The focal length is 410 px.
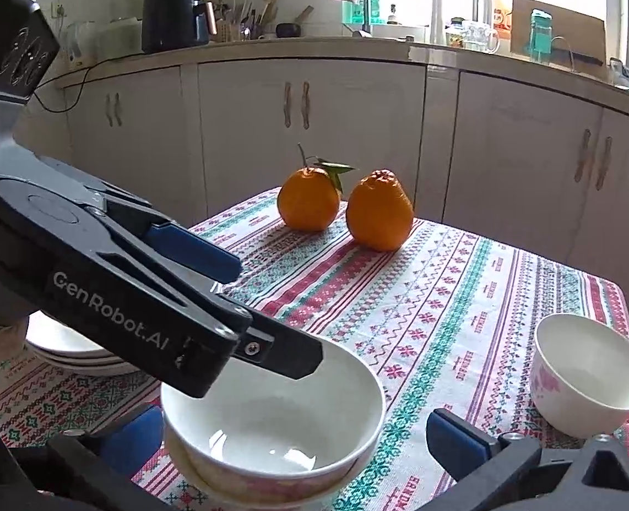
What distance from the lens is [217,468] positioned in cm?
14.1

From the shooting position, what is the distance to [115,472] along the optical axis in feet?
0.218

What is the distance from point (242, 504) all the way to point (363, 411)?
0.259 feet

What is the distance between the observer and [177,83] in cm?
130.0

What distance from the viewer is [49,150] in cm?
157.6

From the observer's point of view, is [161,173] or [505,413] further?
[161,173]

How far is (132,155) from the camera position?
1.538m

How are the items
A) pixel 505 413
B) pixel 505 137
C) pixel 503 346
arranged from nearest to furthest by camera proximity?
pixel 505 413
pixel 503 346
pixel 505 137

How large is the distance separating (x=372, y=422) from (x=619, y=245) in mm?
1067

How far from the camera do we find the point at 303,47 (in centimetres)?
105.6

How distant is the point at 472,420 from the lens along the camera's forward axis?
0.847 ft

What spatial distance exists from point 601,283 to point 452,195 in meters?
0.650

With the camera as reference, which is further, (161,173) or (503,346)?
(161,173)

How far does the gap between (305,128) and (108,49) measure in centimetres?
100.6

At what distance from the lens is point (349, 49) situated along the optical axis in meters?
1.004

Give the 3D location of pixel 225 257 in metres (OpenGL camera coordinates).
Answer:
(-0.048, -0.001, -0.218)

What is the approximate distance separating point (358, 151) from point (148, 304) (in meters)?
1.110

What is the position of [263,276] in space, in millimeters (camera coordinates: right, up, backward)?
(-53, -21, -425)

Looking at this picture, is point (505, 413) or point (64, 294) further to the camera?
point (505, 413)

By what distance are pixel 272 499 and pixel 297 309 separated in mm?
229

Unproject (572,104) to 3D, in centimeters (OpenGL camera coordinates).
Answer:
(63.2, 39.6, -82.0)

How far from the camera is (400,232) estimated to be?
18.29 inches

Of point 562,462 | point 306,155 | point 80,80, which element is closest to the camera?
point 562,462
